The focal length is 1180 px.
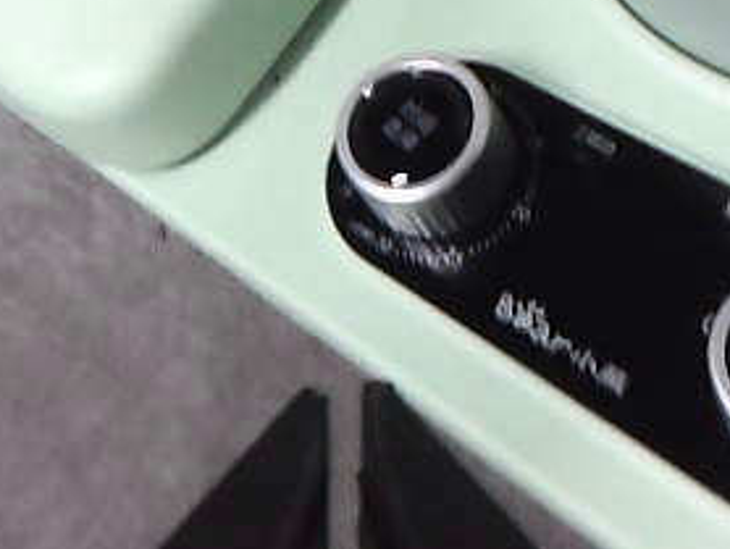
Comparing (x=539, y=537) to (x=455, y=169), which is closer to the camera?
(x=455, y=169)

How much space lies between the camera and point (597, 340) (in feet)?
0.752

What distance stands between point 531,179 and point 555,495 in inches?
2.48

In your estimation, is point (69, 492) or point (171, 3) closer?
point (171, 3)

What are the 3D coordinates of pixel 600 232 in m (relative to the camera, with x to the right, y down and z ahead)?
(0.047, -0.008, 0.236)

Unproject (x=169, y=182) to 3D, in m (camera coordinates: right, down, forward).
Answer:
(-0.046, -0.021, 0.276)

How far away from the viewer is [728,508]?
0.212 m

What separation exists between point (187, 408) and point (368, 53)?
11.1 cm

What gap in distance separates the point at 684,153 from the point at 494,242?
0.136 ft

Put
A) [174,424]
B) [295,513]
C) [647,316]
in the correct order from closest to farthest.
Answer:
[295,513] < [647,316] < [174,424]

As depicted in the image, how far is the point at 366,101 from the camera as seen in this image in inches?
9.46

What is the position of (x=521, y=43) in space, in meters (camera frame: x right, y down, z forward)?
(0.034, -0.051, 0.257)

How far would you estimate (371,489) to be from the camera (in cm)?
10.9

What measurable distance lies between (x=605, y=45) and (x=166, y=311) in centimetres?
14.7

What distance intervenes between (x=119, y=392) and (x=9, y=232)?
0.069 m

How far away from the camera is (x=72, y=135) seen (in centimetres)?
26.8

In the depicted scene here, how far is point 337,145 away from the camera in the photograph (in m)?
0.240

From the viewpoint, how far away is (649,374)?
8.81 inches

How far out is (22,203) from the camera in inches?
14.29

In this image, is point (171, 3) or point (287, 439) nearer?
point (287, 439)

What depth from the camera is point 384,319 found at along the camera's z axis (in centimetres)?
24.6

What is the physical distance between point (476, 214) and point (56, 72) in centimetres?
9.8

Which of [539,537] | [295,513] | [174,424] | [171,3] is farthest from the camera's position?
[174,424]
